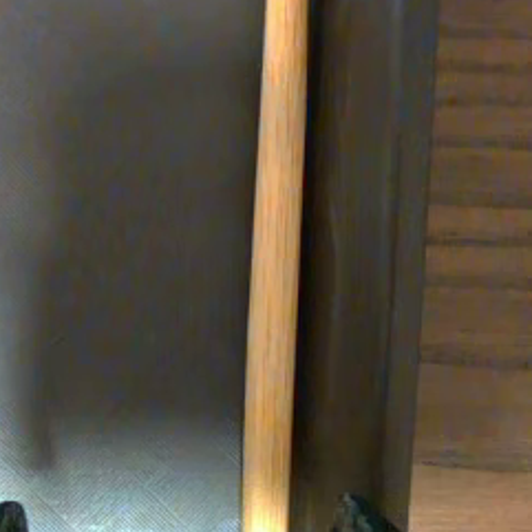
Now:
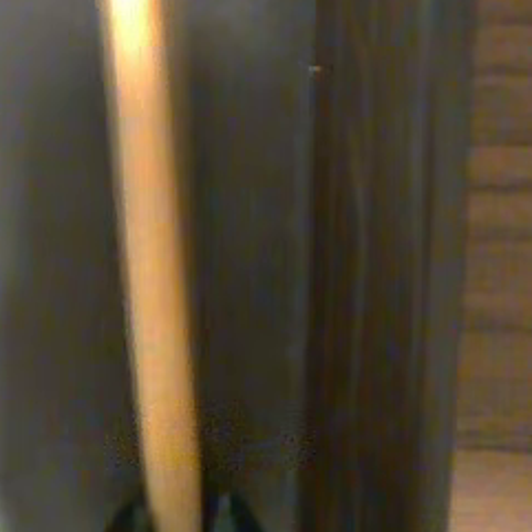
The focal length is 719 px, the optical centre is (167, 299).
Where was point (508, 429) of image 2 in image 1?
[474, 451]
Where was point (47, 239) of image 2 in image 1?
[70, 272]
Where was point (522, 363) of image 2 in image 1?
[487, 392]
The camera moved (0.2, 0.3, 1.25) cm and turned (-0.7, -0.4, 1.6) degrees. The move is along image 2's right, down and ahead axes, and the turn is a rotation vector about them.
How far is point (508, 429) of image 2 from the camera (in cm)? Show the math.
Match in image 1: (474, 451)
Lens distortion: small
Without the rotation = (474, 451) rotated by (0.7, 0.4, -1.6) degrees = (483, 434)
Disparity in x = 483 - 508 = -25 px
Pixels from centre = 483 - 167 = 316 px
Depth = (focal length × move right - pixels from centre × move ahead) / disparity = (719 × 0.2 - 316 × 1.25) / (-25) = (143.8 - 395) / (-25) = -251.2 / (-25) = 10.0 cm
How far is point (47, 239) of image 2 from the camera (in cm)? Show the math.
Match in image 1: (70, 272)
Lens distortion: small
Without the rotation = (70, 272) rotated by (0.7, 0.4, -1.6) degrees = (74, 266)
Disparity in x = 74 - 47 = 27 px
Pixels from centre = 74 - 167 = -93 px
Depth = (focal length × move right - pixels from centre × move ahead) / disparity = (719 × 0.2 - (-93) × 1.25) / 27 = (143.8 - (-116.25)) / 27 = 260.05 / 27 = 9.6 cm
